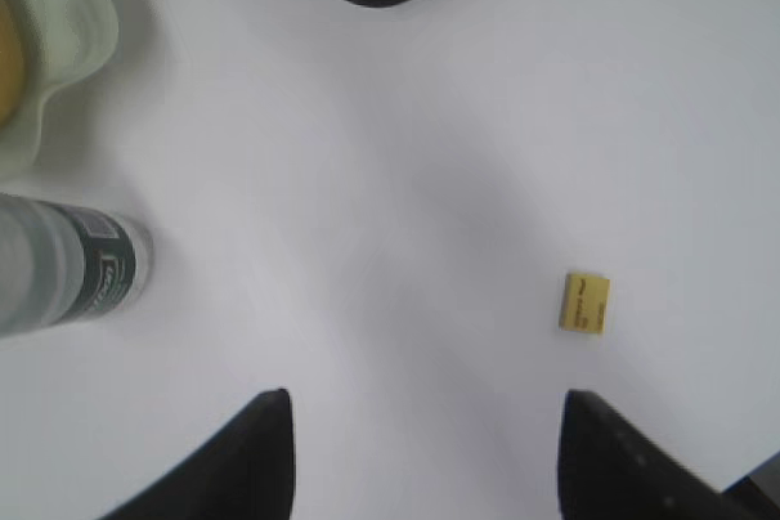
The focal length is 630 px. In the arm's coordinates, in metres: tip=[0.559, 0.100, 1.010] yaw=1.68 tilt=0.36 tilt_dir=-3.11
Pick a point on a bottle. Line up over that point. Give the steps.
Bottle: pixel (72, 263)
Where the gripper would land: (407, 324)
Gap right in the image ≈ -0.136 m
Gap up in the image ≈ 0.034 m
Image right, in the arm's axes = (cos(yaw), sin(yaw)) = (cos(1.68), sin(1.68)) = (-0.109, 0.994)
Image up, in the arm's axes = (-sin(yaw), cos(yaw)) = (-0.994, -0.109)
Move = gap right · image right + gap up · image up = -0.136 · (-0.109, 0.994) + 0.034 · (-0.994, -0.109) = (-0.019, -0.139) m
New position = tip + move = (0.559, 0.100) + (-0.019, -0.139) = (0.540, -0.039) m
Length of the move = √((-0.019)² + (-0.139)²) = 0.140 m
Lined up before the move (within 0.02 m)? 0.140 ≥ 0.02, so no
